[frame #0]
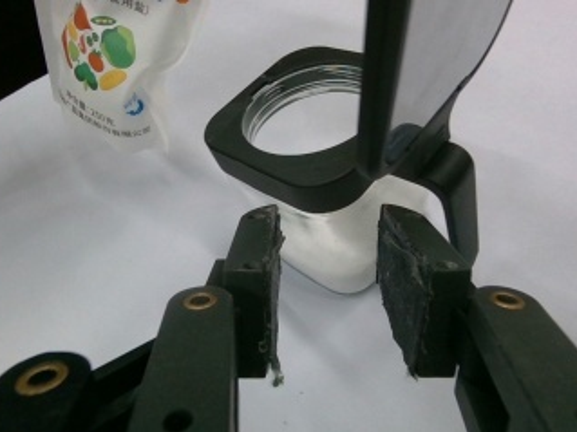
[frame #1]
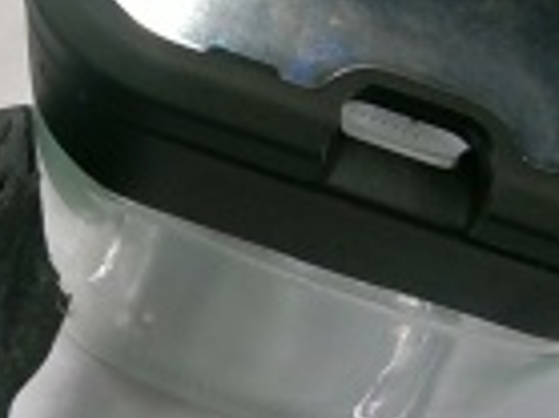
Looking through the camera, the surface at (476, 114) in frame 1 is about 7.5 cm away.
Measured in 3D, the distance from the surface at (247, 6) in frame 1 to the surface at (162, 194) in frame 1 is 1.9 cm.
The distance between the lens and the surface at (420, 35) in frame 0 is 7.0 cm.
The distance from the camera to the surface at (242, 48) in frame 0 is 38.2 cm.
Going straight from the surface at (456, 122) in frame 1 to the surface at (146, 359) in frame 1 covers 7.9 cm.
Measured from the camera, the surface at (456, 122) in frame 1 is 7.5 cm away.
